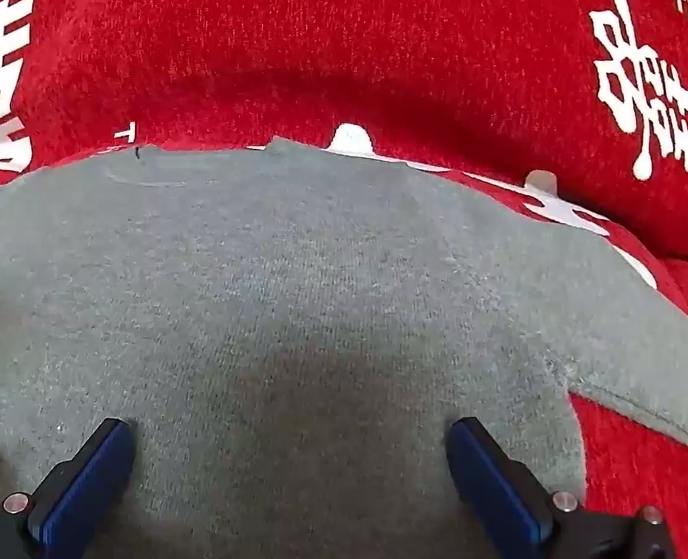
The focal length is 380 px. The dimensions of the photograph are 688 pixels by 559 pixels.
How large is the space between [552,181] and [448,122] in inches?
4.88

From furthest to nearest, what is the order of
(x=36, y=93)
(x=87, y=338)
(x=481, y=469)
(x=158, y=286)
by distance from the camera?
(x=36, y=93) → (x=158, y=286) → (x=87, y=338) → (x=481, y=469)

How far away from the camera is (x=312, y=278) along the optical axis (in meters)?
0.161

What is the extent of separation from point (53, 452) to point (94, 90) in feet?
1.280

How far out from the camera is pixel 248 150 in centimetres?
29.7

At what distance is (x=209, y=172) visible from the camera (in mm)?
248

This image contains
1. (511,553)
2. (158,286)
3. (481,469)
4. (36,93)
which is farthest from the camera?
(36,93)

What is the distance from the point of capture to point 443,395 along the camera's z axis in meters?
0.121

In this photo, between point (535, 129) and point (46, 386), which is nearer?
point (46, 386)

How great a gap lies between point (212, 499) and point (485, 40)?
0.343 m

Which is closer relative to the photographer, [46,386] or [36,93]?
[46,386]

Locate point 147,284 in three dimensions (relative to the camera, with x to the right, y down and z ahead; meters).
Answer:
(-0.086, 0.001, 0.150)

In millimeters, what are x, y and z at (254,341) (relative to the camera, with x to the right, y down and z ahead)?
(-32, 22, 131)

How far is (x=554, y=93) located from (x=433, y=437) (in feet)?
0.984

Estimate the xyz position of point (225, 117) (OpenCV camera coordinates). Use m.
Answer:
(-0.110, -0.162, 0.330)

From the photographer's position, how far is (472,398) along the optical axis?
0.120 m

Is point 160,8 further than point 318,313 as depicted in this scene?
Yes

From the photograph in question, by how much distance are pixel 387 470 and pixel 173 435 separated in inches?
2.60

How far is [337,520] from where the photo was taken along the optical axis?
0.284ft

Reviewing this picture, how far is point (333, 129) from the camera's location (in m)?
0.334

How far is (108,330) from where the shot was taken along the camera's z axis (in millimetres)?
126

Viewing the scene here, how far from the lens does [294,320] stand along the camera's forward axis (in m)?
0.141

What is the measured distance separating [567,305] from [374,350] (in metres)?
0.109
